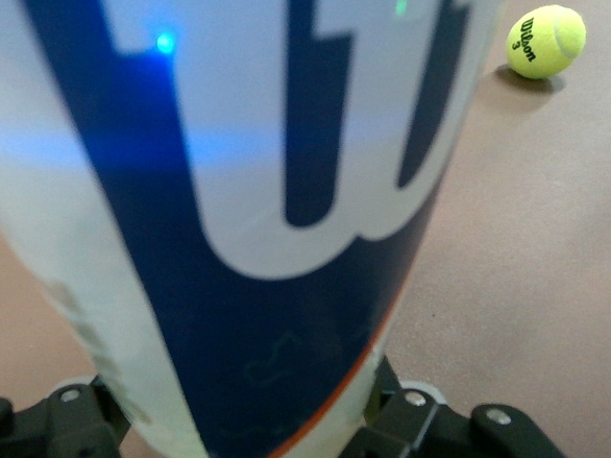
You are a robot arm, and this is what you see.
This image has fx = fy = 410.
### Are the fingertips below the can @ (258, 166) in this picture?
Yes.

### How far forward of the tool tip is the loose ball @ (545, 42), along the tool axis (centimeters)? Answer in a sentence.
The loose ball @ (545, 42) lies ahead of the gripper tips, along the gripper axis, by 26.1 cm.

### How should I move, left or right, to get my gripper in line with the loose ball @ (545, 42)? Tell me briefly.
The loose ball @ (545, 42) is positioned to the gripper's right.

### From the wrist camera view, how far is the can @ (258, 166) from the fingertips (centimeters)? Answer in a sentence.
From the end effector fingertips to the can @ (258, 166) it is 11.2 cm.

